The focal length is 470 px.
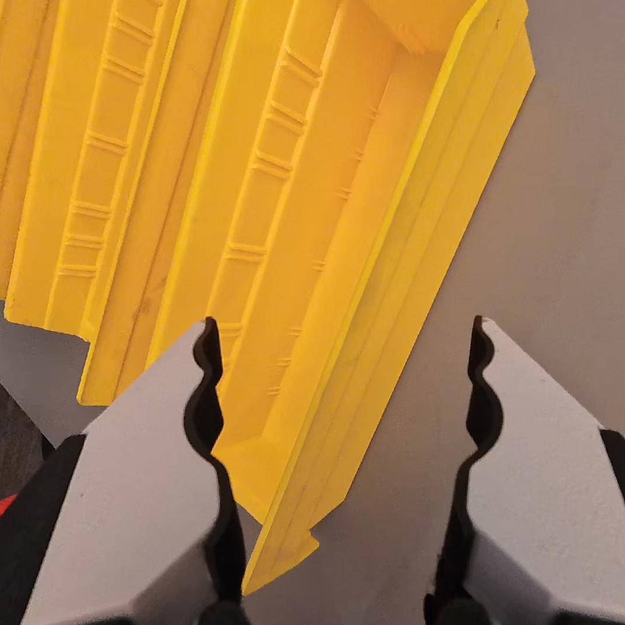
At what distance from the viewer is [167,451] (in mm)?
85

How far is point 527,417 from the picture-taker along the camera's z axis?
8.8 cm

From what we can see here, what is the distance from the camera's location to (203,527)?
0.070 metres

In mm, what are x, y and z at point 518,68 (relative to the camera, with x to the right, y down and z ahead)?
(88, -101, 202)

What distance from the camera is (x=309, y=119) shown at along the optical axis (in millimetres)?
243

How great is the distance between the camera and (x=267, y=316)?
278 millimetres

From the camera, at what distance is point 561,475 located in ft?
0.243

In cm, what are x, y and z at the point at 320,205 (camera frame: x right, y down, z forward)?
(0.6, -5.9, 27.3)

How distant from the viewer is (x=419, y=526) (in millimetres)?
266

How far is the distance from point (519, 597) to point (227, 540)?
0.043 meters

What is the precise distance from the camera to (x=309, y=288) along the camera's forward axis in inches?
11.77

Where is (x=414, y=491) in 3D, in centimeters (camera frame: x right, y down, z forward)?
(6.2, 10.7, 26.8)

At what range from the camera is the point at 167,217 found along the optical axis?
0.918 feet
